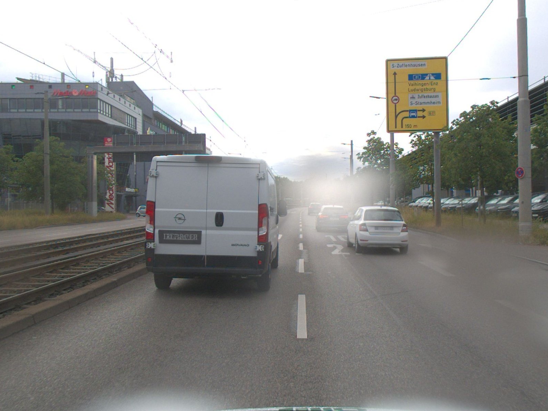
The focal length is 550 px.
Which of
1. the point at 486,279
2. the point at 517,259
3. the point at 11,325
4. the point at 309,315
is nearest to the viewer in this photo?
the point at 11,325

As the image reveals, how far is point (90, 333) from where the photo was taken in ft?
21.2

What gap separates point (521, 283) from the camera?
10.8 m

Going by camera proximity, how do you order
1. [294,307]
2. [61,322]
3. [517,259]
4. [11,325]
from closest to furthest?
[11,325]
[61,322]
[294,307]
[517,259]

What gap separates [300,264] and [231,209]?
5.49m

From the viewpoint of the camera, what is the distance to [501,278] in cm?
1143

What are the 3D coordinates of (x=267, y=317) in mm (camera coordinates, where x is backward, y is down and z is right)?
(-7493, 1441, -85)

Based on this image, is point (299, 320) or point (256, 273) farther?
point (256, 273)

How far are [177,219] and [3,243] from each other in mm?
16290

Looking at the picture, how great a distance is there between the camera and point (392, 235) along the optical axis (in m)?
16.5

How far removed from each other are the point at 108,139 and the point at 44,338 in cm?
6877

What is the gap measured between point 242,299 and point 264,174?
6.28ft

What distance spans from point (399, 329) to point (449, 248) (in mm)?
12815

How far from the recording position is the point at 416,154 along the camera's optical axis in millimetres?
34799

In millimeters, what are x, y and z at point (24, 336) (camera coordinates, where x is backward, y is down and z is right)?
(-6201, 1380, -2747)

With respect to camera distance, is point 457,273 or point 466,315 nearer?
point 466,315

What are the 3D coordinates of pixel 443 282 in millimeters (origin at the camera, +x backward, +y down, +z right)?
(-10830, 1445, 3352)

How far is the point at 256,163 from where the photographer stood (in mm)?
8297

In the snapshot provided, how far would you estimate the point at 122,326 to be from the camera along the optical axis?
22.4 feet

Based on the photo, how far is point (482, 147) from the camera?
23872mm

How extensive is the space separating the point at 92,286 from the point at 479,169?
21.6 metres

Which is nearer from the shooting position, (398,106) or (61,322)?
(61,322)

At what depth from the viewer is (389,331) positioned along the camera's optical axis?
661cm
